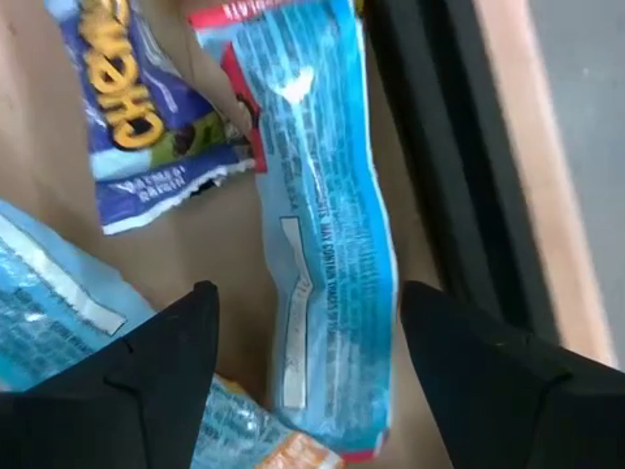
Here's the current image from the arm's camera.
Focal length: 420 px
- How far back from the lens is the light-blue bar at <322, 222>?
- 92 mm
- In this picture, how far from the camera is the spot at <70, 278>?
- 96 mm
- What's the depth to the spot at <598, 255>?
- 128 mm
- Depth to the spot at <184, 447>, please.
- 77 mm
- Tell me: the spot at <607, 186> or the spot at <478, 110>, which is nearer the camera?
- The spot at <478, 110>
